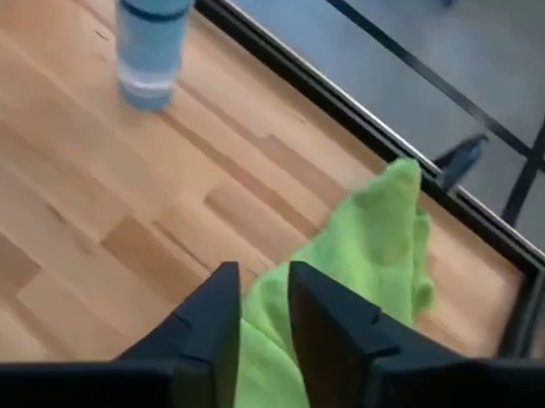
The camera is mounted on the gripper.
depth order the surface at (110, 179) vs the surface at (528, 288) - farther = the surface at (528, 288)
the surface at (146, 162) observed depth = 382 mm
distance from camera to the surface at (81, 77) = 389 mm
